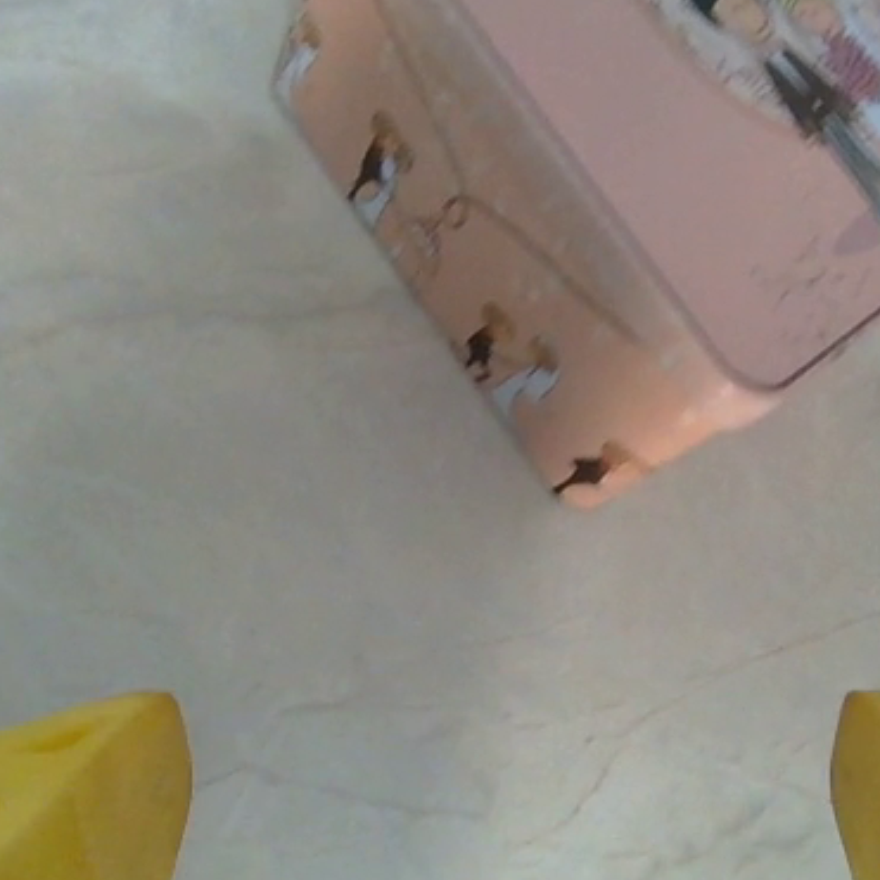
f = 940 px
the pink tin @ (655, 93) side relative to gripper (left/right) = right
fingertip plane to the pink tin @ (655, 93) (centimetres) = 18
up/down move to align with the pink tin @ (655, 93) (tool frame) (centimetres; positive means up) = 4
